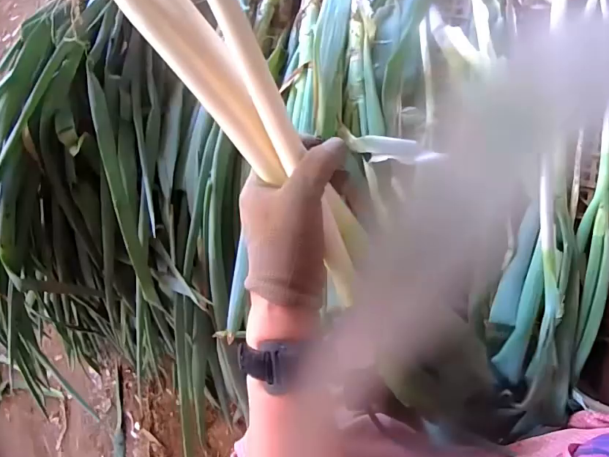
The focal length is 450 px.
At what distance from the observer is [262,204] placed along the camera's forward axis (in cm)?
31.7

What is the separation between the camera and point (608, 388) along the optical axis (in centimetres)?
64.8

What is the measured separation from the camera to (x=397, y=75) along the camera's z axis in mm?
599

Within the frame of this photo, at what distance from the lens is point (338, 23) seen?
362 mm

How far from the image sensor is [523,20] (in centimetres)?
57.7

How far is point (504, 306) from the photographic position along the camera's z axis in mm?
509

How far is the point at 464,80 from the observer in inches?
22.76

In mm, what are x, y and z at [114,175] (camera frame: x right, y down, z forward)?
(-263, -73, 573)

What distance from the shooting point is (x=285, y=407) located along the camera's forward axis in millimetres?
292

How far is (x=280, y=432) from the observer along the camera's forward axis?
28.9 centimetres
